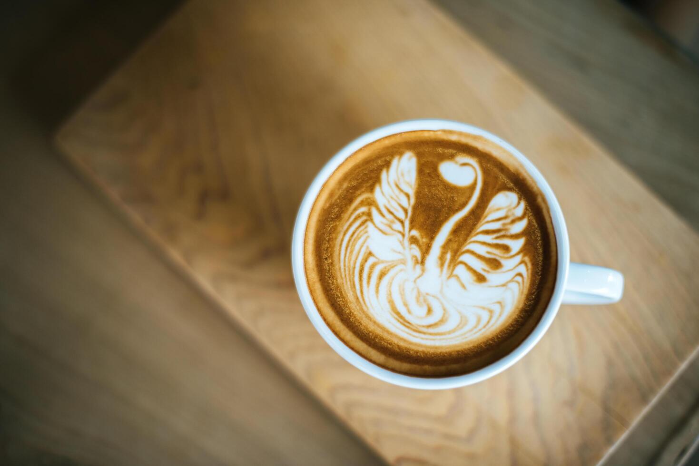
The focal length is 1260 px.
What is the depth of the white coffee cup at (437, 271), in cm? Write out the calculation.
Opposite edges: (345, 146), (516, 363)
True span ≈ 10.2 cm
Apparent span = √((516 - 345)² + (363 - 146)²) = 276 px
Distance from the camera = focal length × true span / apparent span = 1260 × 10.2 / 276 = 46.6 cm
